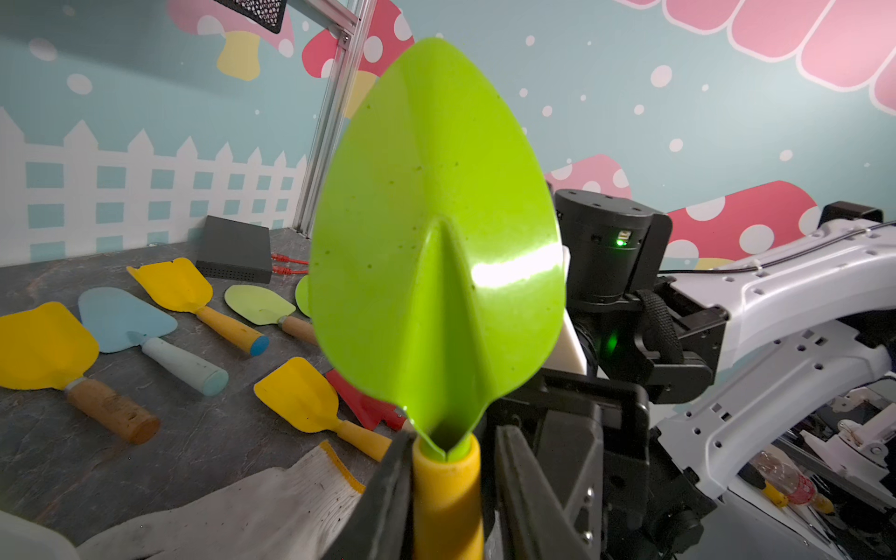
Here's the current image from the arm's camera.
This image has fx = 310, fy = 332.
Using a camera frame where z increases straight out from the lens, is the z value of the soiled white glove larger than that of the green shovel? Yes
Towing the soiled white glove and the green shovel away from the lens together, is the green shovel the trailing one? Yes
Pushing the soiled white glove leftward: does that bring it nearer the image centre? No
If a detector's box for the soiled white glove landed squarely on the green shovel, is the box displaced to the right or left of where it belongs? Right
